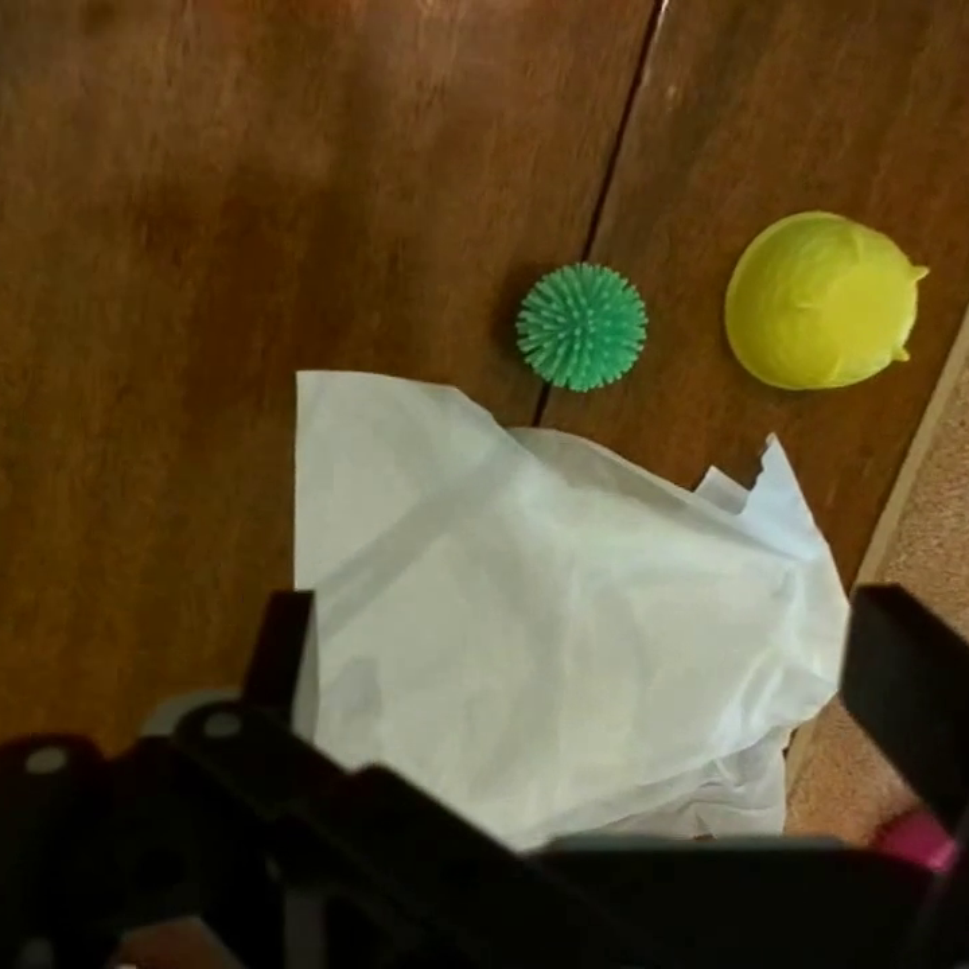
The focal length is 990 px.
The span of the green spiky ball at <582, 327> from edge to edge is 3.9 centimeters.
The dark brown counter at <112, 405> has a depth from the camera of 30.6 centimeters.
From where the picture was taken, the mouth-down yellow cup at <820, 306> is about 30.4 centimeters away.
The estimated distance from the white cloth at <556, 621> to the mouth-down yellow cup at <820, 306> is 13.2 centimeters.
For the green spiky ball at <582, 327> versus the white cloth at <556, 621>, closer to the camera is the green spiky ball.
